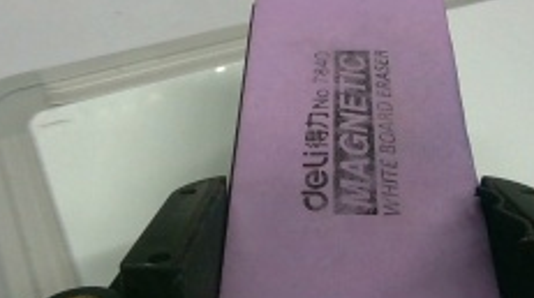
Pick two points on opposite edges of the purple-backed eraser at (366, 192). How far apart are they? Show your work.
Physical span ~ 4.3 cm
Edge pixels: (232, 192), (472, 192)
Span in the image = 472 - 232 = 240 px
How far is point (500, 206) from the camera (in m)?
0.083
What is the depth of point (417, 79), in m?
0.103
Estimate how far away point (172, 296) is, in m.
0.066
